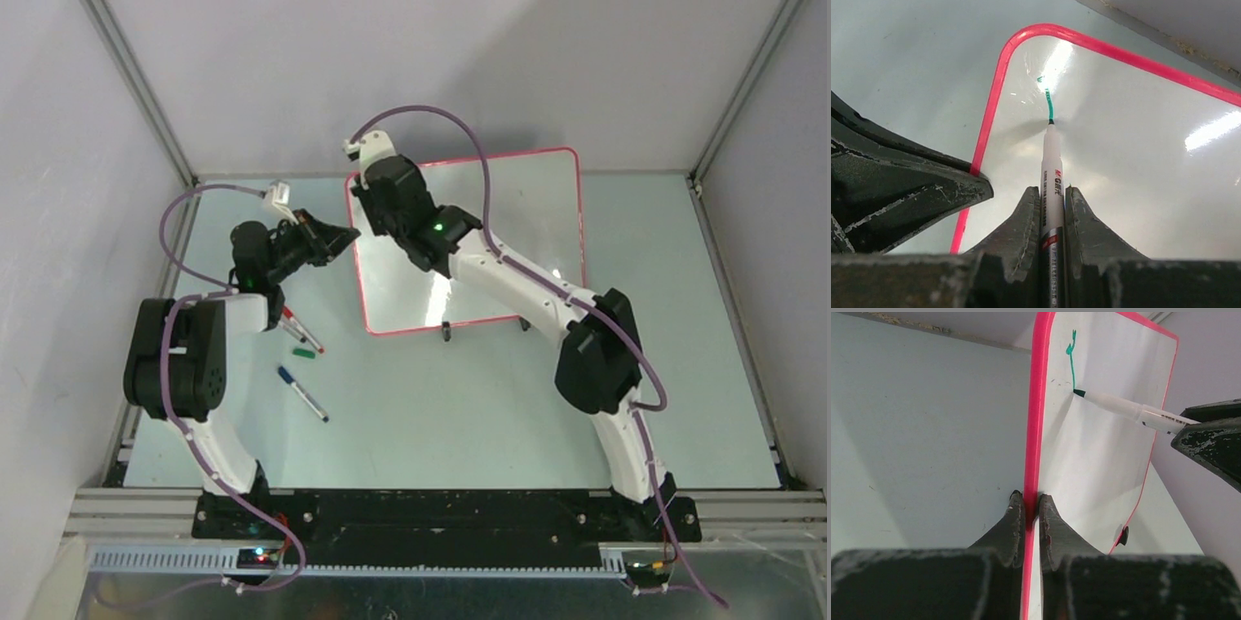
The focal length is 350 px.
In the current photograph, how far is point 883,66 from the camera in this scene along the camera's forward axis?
0.421 m

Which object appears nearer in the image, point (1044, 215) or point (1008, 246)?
point (1008, 246)

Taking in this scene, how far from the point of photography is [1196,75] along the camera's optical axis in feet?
1.454

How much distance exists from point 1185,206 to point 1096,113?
0.077 m

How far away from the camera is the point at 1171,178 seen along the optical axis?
0.629 feet

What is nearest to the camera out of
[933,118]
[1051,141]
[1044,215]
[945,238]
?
[1044,215]

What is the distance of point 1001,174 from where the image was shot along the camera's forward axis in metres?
0.208

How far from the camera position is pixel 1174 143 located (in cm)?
18.3

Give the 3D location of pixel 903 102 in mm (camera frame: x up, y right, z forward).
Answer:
(59, -152, 408)

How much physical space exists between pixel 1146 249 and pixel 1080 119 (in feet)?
0.309

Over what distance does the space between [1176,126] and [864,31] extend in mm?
405

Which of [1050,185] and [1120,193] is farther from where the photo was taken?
[1120,193]

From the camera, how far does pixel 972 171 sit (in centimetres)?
21.2

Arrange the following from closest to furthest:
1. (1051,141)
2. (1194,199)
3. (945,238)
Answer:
1. (1051,141)
2. (1194,199)
3. (945,238)

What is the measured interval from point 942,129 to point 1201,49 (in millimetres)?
356

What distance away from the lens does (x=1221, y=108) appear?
171mm

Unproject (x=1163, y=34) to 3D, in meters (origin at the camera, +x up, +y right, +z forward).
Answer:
(0.165, 0.176, 0.467)

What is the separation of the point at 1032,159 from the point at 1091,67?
0.062 m

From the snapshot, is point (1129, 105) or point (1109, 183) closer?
point (1129, 105)

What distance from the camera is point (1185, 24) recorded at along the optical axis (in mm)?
439

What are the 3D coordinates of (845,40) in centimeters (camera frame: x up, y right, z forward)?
(13.7, -23.0, 42.9)

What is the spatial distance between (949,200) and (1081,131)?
0.086 m

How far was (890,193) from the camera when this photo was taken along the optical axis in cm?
18.8
